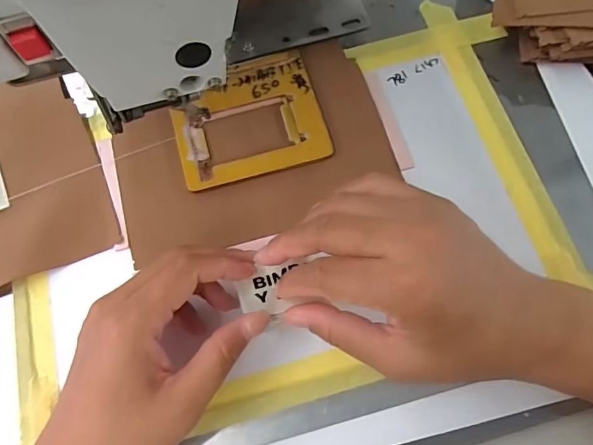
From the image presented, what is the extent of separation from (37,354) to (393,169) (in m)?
0.263

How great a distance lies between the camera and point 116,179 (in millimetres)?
318

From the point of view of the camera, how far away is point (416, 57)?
358 mm

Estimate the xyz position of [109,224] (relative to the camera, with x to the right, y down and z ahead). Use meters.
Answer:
(-0.127, 0.002, 0.303)

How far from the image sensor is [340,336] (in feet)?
0.755

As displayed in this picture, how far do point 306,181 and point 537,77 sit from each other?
0.191 metres

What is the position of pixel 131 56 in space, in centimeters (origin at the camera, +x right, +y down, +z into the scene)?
(-7.9, -8.0, 21.5)

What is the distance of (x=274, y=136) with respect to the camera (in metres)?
0.329

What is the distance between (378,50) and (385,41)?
11 mm

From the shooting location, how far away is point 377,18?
14.55 inches

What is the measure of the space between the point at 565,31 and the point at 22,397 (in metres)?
0.429

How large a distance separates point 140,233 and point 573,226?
286 millimetres

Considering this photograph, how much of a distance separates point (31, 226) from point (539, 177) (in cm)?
34.8

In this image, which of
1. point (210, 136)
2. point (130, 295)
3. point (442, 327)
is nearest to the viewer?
point (442, 327)

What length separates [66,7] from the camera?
0.180m

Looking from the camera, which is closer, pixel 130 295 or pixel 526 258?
pixel 130 295

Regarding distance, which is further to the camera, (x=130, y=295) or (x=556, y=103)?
(x=556, y=103)

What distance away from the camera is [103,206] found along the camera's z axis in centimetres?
30.9

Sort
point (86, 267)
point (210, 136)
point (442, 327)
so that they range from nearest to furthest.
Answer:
point (442, 327) < point (86, 267) < point (210, 136)

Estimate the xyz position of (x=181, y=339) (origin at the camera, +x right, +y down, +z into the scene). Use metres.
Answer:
(-0.068, 0.069, 0.264)

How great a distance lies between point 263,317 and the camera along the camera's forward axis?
241 mm

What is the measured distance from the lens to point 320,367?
0.277 metres

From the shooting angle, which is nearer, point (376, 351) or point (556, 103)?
point (376, 351)
